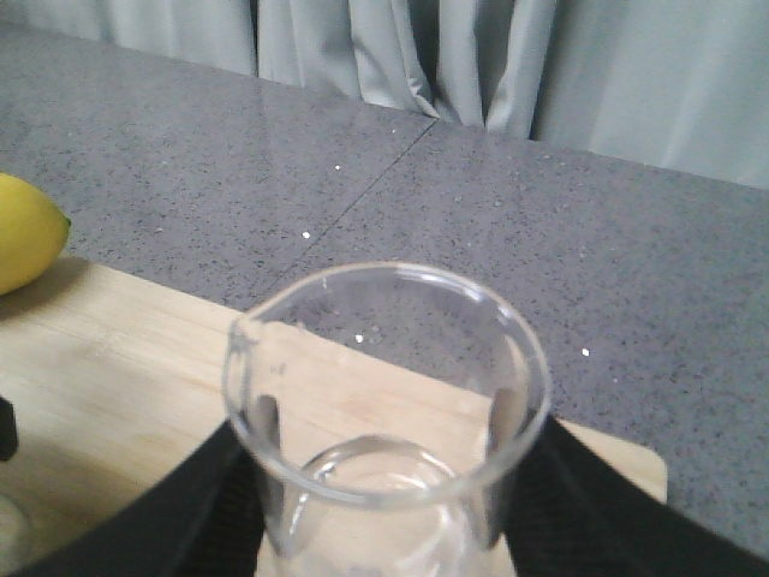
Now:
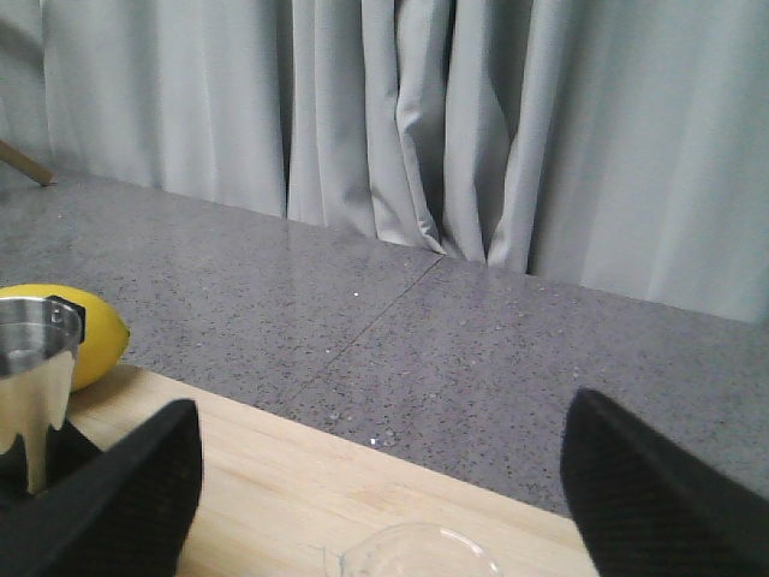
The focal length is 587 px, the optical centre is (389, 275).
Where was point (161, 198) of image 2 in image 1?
[113, 55]
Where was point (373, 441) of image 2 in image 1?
[359, 339]
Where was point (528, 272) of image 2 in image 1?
[531, 137]
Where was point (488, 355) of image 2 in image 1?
[486, 235]
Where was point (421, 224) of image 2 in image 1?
[411, 82]
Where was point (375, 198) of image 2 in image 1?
[358, 51]
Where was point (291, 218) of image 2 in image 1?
[262, 76]
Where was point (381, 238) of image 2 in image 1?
[366, 100]
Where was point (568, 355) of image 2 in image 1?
[575, 233]
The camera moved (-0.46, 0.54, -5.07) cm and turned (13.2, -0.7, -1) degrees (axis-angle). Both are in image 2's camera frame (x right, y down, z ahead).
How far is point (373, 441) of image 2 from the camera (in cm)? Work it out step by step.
Match in image 1: (359, 339)
Lens distortion: small
Corrected for the turn = (359, 339) rotated by (-13.2, 0.7, 1) degrees = (362, 481)
Disparity in y = 481 - 441 = 40 px
Pixels from centre = 481 - 275 = 206 px
Depth = (focal length × move down - pixels from centre × move ahead) / disparity = (587 × 0.54 - 206 × (-5.07)) / 40 = (316.98 - (-1044.42)) / 40 = 1361.4 / 40 = 34.0 cm
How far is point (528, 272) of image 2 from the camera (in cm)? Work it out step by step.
Match in image 1: (531, 137)
Lens distortion: small
Corrected for the turn = (531, 137) rotated by (-13.2, 0.7, 1) degrees = (536, 277)
Disparity in x = 536 - 528 = 8 px, too small to triangulate
Estimated depth ≈ 61.4 cm
